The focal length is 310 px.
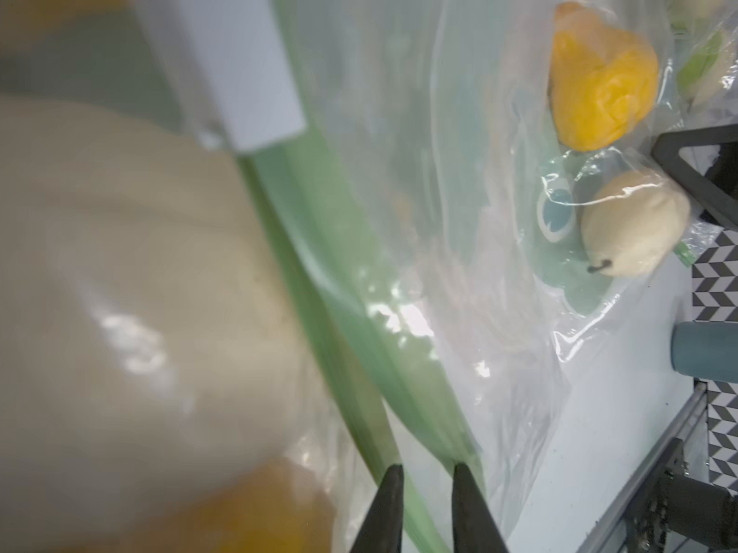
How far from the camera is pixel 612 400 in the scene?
30.5 cm

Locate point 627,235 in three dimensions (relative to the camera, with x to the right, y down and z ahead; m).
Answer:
(0.184, -0.028, 0.204)

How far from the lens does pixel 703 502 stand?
0.282 m

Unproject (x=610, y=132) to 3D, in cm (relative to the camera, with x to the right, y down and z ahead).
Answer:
(16.4, -9.2, 19.7)

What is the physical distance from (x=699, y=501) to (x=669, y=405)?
0.502 ft

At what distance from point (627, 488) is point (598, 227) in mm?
302

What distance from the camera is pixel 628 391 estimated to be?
1.074ft

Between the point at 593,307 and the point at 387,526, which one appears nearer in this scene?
the point at 387,526

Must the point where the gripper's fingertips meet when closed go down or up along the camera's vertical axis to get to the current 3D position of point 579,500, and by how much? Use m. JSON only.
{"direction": "down", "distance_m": 0.141}

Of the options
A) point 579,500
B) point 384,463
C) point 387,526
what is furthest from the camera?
point 579,500

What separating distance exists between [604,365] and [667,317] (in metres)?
0.222

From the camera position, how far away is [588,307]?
0.841ft

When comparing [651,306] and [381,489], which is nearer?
[381,489]

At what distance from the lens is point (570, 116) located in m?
0.198

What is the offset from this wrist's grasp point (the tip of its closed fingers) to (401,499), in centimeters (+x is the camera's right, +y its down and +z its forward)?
(-0.2, -0.2, -1.9)

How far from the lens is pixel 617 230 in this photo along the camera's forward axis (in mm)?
208

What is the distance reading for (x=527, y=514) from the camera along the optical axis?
215mm

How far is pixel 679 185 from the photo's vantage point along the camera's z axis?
7.95 inches

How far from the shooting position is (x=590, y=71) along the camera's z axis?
188 mm

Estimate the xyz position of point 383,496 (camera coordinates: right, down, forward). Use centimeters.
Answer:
(0.4, 5.1, 7.4)

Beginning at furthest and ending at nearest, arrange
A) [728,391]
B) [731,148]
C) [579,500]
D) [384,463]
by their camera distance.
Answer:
[728,391] → [579,500] → [731,148] → [384,463]

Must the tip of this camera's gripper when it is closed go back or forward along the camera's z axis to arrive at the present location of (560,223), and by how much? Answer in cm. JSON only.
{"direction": "forward", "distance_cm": 12.9}

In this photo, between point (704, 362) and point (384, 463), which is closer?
point (384, 463)

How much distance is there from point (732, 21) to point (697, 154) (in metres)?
0.195

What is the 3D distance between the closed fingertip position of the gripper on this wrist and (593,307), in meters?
0.260

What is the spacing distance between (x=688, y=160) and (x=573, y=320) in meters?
0.135

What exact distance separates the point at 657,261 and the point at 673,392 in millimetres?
373
